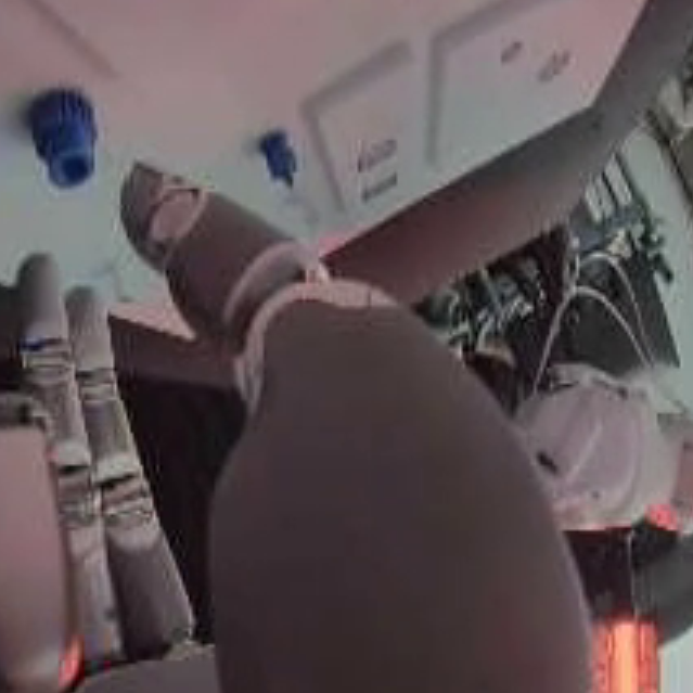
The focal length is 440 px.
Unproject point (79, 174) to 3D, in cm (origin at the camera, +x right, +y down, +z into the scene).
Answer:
(-8.6, -4.9, 12.5)

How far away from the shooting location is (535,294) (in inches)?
37.91

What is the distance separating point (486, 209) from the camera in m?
0.468

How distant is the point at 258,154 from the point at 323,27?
66 millimetres

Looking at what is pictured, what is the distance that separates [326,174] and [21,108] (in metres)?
0.172

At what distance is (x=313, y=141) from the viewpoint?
0.221 m

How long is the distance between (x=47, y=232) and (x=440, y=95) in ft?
0.679

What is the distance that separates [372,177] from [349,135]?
53 millimetres

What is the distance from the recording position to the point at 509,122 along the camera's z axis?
0.968 feet

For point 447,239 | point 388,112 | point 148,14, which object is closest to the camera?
point 148,14

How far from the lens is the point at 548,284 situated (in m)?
0.928

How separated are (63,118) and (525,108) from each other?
28.5cm

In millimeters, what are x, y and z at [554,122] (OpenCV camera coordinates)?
(174, -142, 333)

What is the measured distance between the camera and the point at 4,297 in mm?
196

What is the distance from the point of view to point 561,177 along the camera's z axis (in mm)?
479

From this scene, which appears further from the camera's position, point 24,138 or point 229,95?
point 229,95

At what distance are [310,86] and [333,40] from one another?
0.022m

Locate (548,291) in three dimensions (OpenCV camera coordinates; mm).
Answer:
(439, -98, 933)

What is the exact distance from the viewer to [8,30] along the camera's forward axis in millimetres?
86

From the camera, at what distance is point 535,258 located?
0.962 metres

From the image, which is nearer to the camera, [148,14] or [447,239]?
[148,14]

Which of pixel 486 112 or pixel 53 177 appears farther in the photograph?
pixel 486 112

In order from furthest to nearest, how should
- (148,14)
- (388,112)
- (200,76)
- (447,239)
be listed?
(447,239) > (388,112) > (200,76) > (148,14)
